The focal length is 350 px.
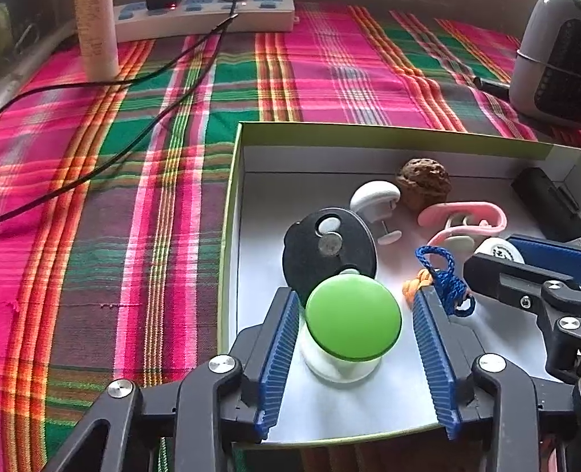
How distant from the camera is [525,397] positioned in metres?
0.06

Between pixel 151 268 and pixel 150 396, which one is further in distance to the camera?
pixel 151 268

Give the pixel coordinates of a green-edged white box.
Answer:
[235, 219]

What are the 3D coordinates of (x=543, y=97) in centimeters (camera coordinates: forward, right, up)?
(23.5, 22.2, 12.3)

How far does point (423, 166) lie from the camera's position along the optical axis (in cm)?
16.6

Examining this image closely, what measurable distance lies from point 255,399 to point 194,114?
20.8 cm

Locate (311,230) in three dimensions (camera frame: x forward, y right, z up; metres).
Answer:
(0.154, 0.009, 0.003)

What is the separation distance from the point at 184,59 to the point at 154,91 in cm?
6.1

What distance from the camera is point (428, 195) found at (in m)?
0.17

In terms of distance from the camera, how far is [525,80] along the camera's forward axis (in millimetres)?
236

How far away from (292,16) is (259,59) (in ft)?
0.29

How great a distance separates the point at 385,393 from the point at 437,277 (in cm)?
5.3

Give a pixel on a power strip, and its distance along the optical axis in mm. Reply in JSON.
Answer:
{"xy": [200, 12], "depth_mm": 312}

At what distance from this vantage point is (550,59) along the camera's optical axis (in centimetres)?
20.8

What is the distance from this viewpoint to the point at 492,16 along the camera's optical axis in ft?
1.52

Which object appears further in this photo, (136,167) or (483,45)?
(483,45)

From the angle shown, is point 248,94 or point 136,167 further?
point 248,94

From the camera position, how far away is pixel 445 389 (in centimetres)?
7.1

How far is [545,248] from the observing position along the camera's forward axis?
0.14m
